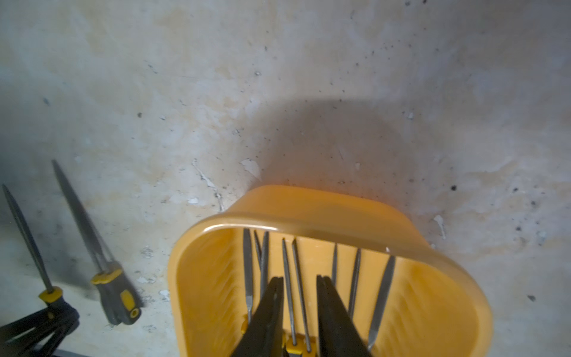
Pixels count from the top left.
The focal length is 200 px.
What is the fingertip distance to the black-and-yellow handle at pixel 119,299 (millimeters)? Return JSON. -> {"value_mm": 233}
